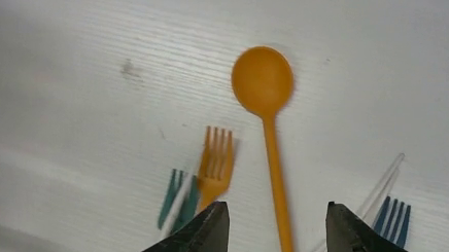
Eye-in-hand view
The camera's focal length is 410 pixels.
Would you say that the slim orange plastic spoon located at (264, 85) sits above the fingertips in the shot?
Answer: Yes.
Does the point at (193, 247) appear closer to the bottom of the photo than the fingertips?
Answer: Yes.
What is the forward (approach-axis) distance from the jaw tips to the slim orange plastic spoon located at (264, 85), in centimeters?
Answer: Approximately 13.2 cm.
